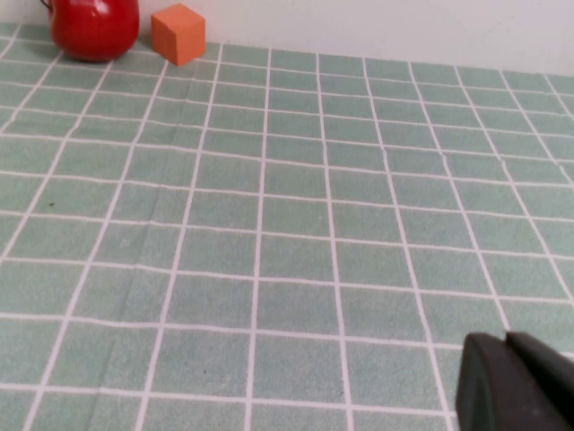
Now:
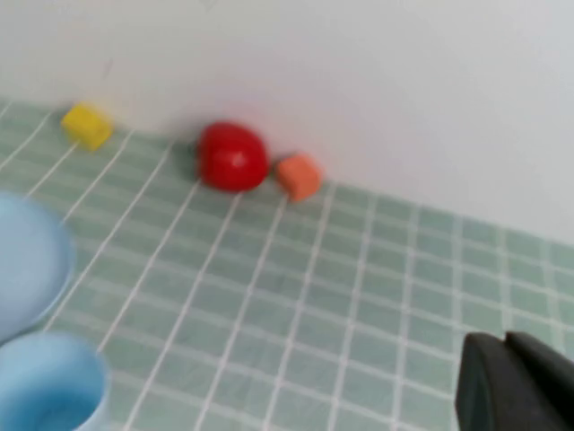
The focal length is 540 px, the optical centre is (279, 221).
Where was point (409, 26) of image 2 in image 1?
out of view
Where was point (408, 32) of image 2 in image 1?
out of view
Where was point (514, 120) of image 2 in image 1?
out of view
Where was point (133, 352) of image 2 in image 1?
out of view
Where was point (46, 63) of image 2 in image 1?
out of view
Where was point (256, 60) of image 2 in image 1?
out of view
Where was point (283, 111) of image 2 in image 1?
out of view
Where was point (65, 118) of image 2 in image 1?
out of view
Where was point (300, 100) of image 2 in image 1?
out of view
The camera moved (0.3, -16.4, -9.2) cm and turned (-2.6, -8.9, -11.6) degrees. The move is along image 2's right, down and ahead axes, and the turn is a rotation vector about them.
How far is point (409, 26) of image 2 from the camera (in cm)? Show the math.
Same point in image 1: out of view, so can't triangulate
Estimated depth ≈ 48.1 cm
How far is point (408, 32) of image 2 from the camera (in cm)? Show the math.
Same point in image 1: out of view, so can't triangulate
Estimated depth ≈ 48.6 cm
